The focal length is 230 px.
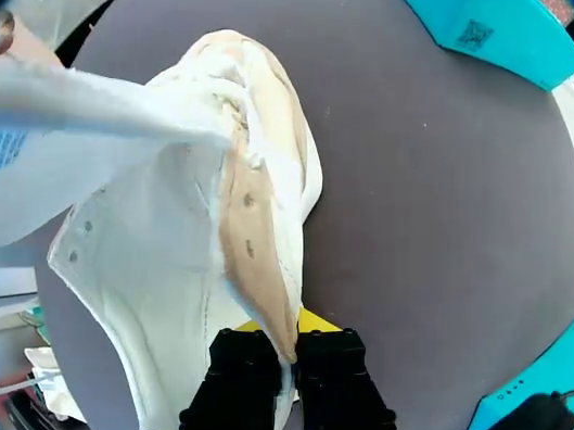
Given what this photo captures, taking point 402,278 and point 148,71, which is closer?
point 402,278

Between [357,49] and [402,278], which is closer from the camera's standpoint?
[402,278]

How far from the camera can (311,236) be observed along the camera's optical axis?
16.0cm

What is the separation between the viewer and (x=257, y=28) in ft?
0.61

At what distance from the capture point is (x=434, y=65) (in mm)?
165

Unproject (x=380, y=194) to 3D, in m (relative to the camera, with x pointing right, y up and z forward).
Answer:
(0.068, 0.015, 0.158)

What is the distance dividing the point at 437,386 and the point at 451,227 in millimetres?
150

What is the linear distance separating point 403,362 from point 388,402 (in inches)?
1.80

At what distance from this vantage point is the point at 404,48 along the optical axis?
0.17 metres

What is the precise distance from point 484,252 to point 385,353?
0.402 ft

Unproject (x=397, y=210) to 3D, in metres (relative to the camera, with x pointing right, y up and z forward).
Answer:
(0.082, 0.004, 0.155)

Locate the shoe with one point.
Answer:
[175, 262]

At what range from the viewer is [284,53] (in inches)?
7.06

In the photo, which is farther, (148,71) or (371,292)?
(148,71)

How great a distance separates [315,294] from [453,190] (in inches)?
5.52

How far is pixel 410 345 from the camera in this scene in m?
0.14

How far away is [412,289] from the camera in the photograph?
14.8 cm

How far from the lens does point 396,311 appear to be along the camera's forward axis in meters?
0.15
